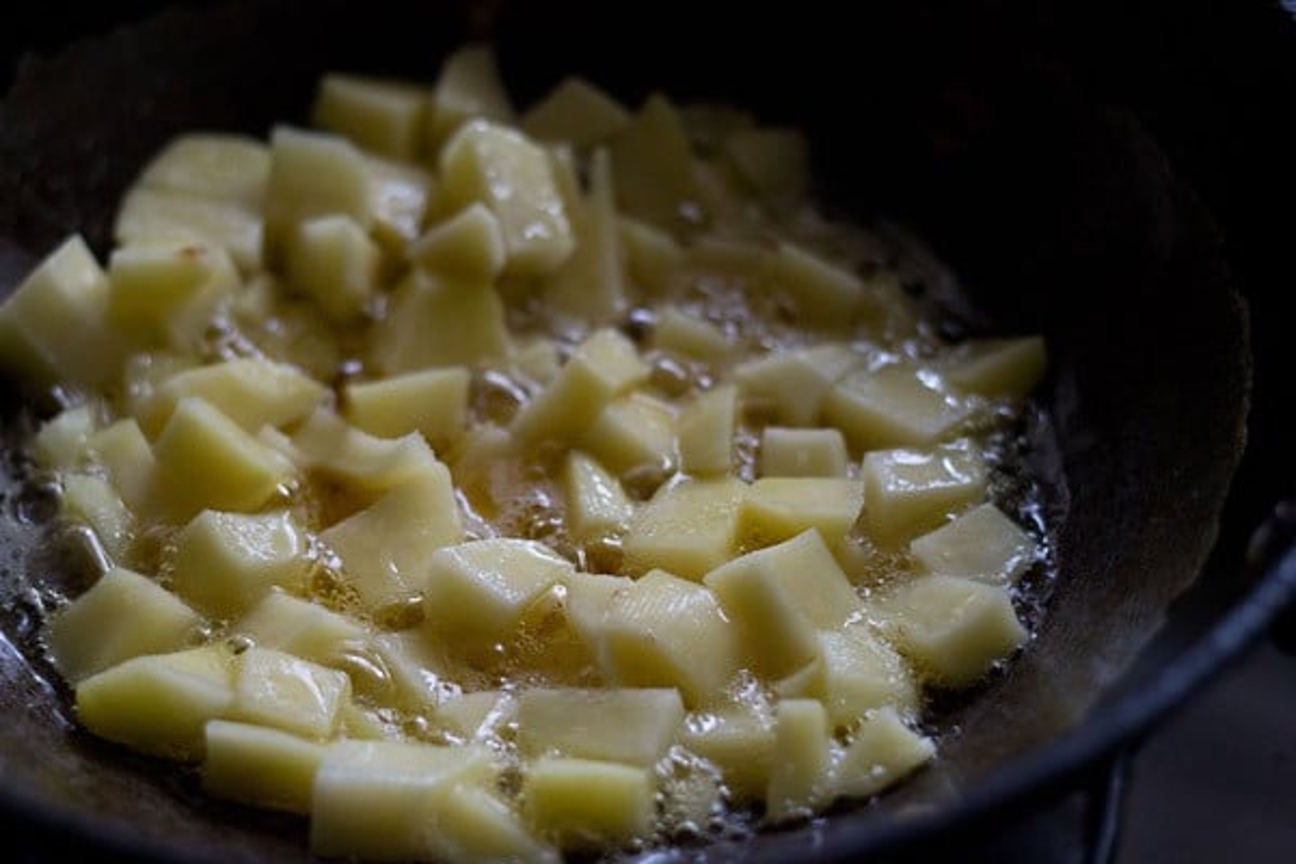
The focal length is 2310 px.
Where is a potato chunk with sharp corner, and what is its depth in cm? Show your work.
Location: (599, 722)
Edge pixels: (519, 722), (679, 722)
Size in pixels = 679 − 519 = 160 px
Real size ≈ 2.5 cm
Distance from the camera = focal length × real size / size in pixels = 2310 × 2.5 / 160 = 36.1 cm
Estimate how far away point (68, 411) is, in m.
0.425
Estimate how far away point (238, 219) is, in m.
0.456
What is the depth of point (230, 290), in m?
0.443
